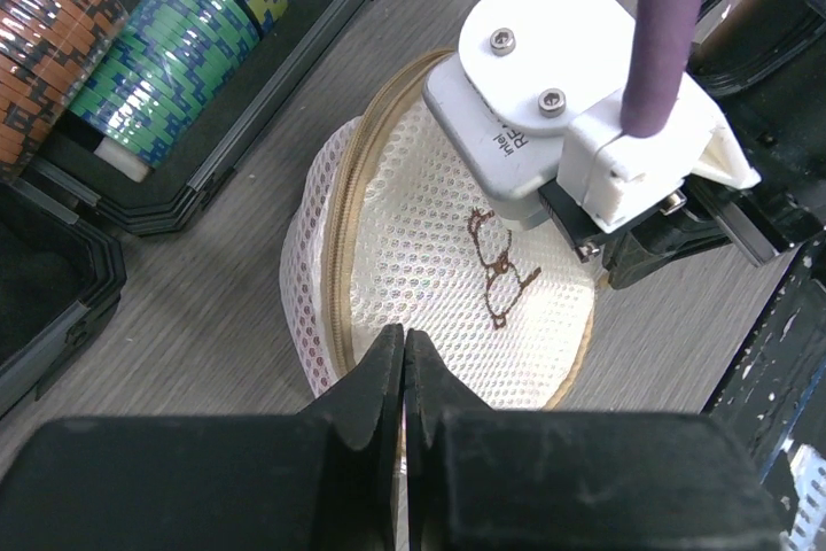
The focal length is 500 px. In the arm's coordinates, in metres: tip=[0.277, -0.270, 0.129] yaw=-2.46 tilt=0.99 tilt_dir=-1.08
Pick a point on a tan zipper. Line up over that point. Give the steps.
Tan zipper: at (398, 94)
Going straight down, the gripper lands at: (344, 331)
Offset right in the picture: about 0.001 m
Offset up in the picture: about 0.081 m
Picture right, in the arm's axes = (cos(yaw), sin(yaw)) = (cos(-2.46), sin(-2.46)) = (-0.777, -0.630)
Picture up, in the arm's axes = (-sin(yaw), cos(yaw)) = (0.630, -0.777)
Move = offset right * picture right + offset up * picture up = 0.001 * (-0.777, -0.630) + 0.081 * (0.630, -0.777) = (0.050, -0.064) m
Goal = tip + move = (0.277, -0.270) + (0.050, -0.064) = (0.327, -0.334) m
Length of the move = sqrt(0.050^2 + (-0.064)^2) = 0.081 m
Lined up already (within 0.02 m)? 0.081 >= 0.02, so no
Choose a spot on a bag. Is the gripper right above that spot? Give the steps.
Bag: at (402, 253)
Going straight down, the gripper lands at: (344, 331)
Offset right in the picture: about 0.008 m
Offset up in the picture: about 0.029 m
Picture right, in the arm's axes = (cos(yaw), sin(yaw)) = (cos(-2.46), sin(-2.46)) = (-0.777, -0.630)
Picture up, in the arm's axes = (-sin(yaw), cos(yaw)) = (0.630, -0.777)
Move = offset right * picture right + offset up * picture up = 0.008 * (-0.777, -0.630) + 0.029 * (0.630, -0.777) = (0.012, -0.028) m
Goal = tip + move = (0.277, -0.270) + (0.012, -0.028) = (0.289, -0.298) m
Length of the move = sqrt(0.012^2 + (-0.028)^2) = 0.030 m
Lined up (within 0.02 m)? 0.030 >= 0.02, so no
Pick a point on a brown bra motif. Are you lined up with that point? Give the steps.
Brown bra motif: at (500, 269)
Going straight down, the gripper lands at: (344, 331)
Offset right in the picture: about 0.055 m
Offset up in the picture: about 0.026 m
Picture right, in the arm's axes = (cos(yaw), sin(yaw)) = (cos(-2.46), sin(-2.46)) = (-0.777, -0.630)
Picture up, in the arm's axes = (-sin(yaw), cos(yaw)) = (0.630, -0.777)
Move = offset right * picture right + offset up * picture up = 0.055 * (-0.777, -0.630) + 0.026 * (0.630, -0.777) = (-0.026, -0.055) m
Goal = tip + move = (0.277, -0.270) + (-0.026, -0.055) = (0.251, -0.325) m
Length of the move = sqrt((-0.026)^2 + (-0.055)^2) = 0.061 m
Lined up (within 0.02 m)? 0.061 >= 0.02, so no
